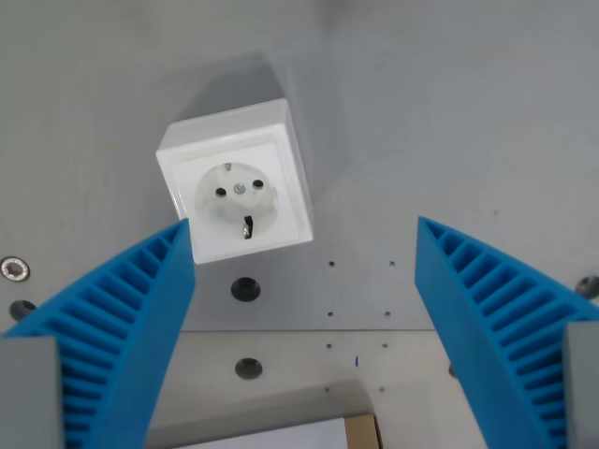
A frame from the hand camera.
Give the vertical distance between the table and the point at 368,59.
0.0 cm
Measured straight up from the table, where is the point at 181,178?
4.7 cm
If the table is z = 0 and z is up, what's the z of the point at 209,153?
4.6 cm
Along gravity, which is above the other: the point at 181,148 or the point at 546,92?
The point at 181,148
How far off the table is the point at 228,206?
3.4 cm
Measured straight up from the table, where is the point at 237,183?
3.4 cm
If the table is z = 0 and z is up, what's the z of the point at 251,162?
4.8 cm
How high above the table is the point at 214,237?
4.8 cm
